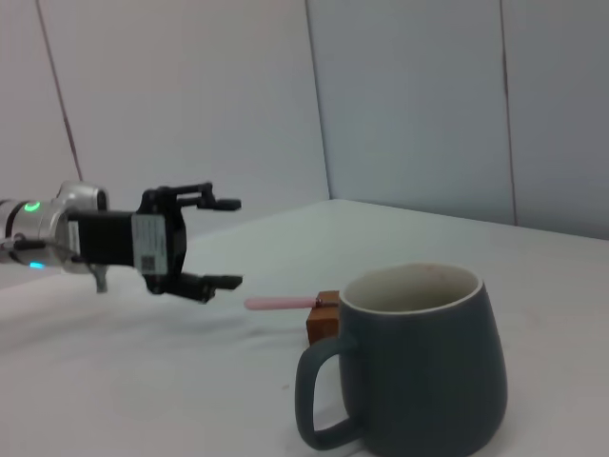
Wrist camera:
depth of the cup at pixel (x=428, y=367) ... 29 cm
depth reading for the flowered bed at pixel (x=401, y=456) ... no flowered bed in this image
